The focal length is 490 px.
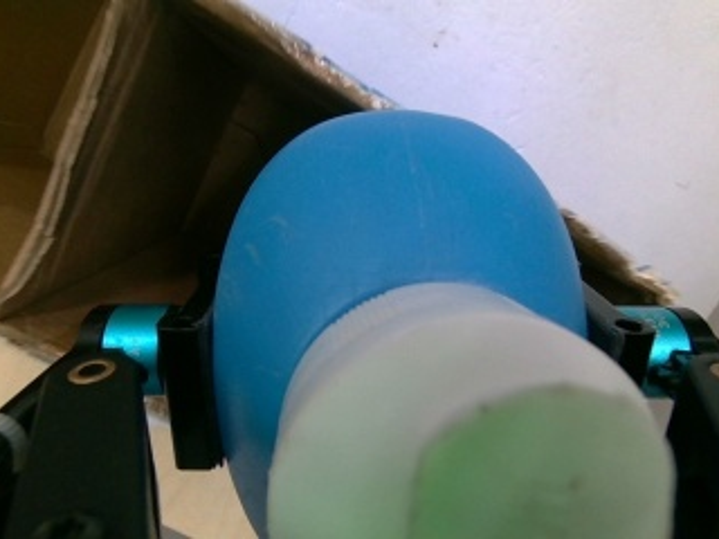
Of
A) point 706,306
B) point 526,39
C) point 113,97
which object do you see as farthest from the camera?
point 706,306

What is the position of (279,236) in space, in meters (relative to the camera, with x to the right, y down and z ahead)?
(-0.014, -0.006, 0.082)

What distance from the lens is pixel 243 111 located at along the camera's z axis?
26.3cm

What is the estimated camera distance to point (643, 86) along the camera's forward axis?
0.270 metres

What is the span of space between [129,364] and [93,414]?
1.3 centimetres

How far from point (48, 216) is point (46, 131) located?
187 millimetres

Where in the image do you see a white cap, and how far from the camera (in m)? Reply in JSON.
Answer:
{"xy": [470, 432], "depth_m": 0.050}

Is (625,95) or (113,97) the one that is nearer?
(113,97)

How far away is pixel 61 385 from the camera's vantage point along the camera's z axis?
7.0cm

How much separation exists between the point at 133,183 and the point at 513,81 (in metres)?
0.205

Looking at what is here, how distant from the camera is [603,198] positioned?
28.3cm

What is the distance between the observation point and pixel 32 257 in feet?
0.395

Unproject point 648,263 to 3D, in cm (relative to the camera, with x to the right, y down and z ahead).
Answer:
(16.9, -0.3, 29.2)

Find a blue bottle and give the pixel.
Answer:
[392, 293]

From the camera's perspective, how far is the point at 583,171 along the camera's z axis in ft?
0.918

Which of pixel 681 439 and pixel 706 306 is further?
pixel 706 306

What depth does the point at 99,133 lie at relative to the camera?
12.4 centimetres

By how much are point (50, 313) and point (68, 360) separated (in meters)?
0.074

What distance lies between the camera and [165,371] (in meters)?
0.085
